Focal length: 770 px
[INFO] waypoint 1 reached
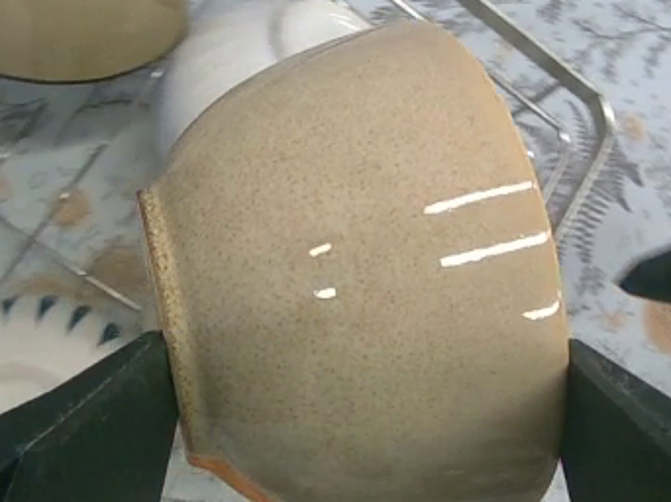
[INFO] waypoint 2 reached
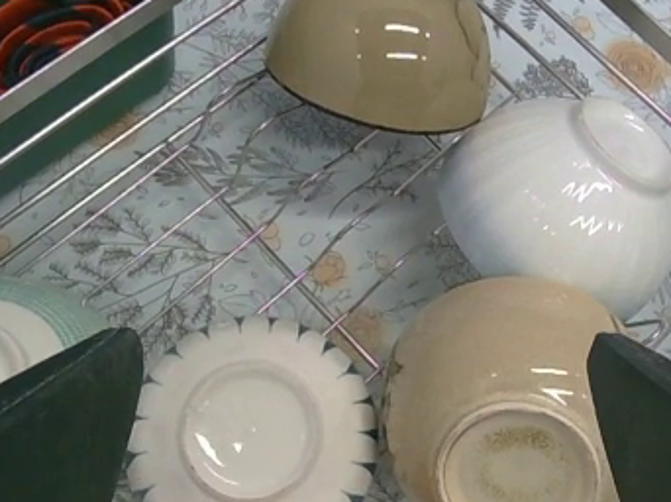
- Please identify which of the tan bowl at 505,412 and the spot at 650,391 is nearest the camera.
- The spot at 650,391
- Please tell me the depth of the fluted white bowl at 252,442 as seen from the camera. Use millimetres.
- 302 millimetres
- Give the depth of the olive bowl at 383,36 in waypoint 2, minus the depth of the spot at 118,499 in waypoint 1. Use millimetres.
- 218 millimetres
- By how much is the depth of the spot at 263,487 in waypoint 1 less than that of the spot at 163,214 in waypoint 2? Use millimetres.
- 274 millimetres
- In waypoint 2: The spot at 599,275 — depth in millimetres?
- 315 millimetres
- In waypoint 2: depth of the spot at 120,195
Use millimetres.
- 401 millimetres
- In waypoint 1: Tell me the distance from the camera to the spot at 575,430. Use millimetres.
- 128 millimetres
